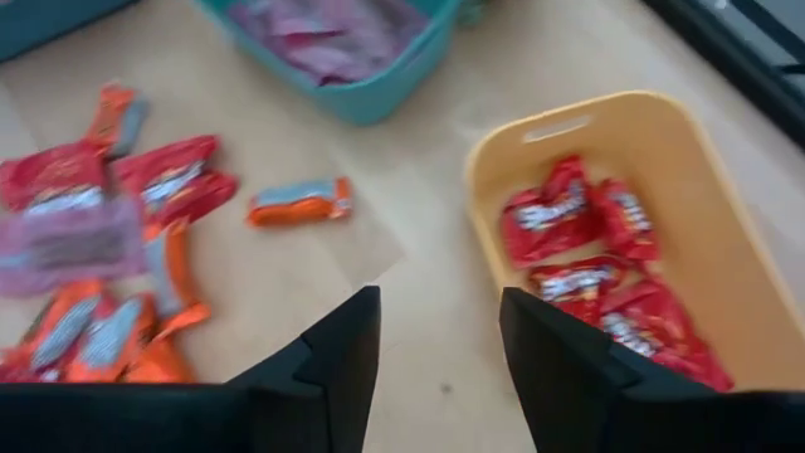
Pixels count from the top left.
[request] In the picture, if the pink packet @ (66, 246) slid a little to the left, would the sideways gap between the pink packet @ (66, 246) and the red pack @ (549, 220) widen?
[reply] yes
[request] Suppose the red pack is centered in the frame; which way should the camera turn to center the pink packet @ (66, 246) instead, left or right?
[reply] left
